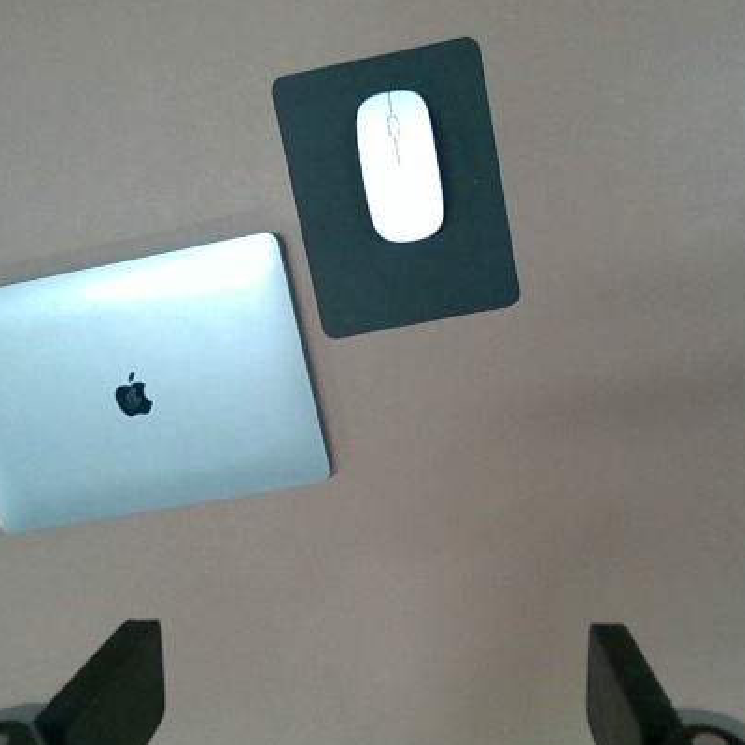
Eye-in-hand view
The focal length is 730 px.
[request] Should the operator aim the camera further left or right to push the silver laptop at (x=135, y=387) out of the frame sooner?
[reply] right
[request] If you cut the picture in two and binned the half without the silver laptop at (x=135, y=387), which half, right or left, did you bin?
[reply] right
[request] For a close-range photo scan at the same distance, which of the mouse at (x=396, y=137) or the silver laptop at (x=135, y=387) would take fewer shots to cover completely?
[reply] the mouse
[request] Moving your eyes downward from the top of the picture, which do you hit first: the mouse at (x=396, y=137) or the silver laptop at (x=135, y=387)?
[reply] the mouse
